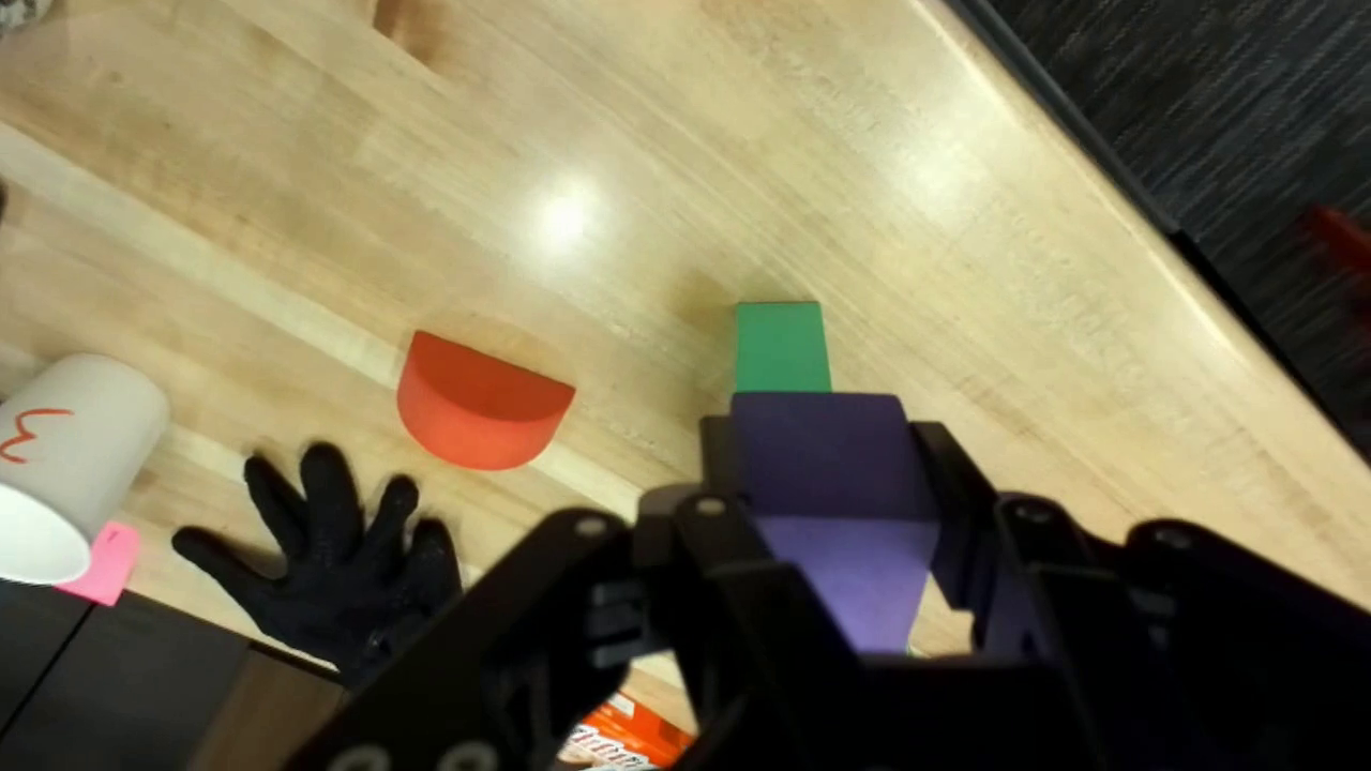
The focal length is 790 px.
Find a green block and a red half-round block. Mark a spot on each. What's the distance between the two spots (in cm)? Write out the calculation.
Green block: at (782, 348), depth: about 31.9 cm
Red half-round block: at (483, 406), depth: about 35.2 cm
Difference in the image plane: about 13.2 cm
Depth difference = 35.2 - 31.9 = 3.3 cm
Straight-line distance = sqrt(difference in the image plane^2 + depth difference^2) = sqrt(13.2^2 + 3.3^2) = 13.6 cm
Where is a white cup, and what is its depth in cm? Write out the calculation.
Pixel: (79, 462)
Edges: (85, 354), (85, 573)
Size in pixels = 573 - 354 = 219 px
Actual size: about 10.7 cm
Distance = focal length * actual size / size in pixels = 790 * 10.7 / 219 = 38.6 cm
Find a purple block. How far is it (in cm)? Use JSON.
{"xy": [841, 455], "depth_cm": 15.5}
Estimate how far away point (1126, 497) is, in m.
0.41
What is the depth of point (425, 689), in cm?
8.5
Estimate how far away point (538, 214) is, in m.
0.32
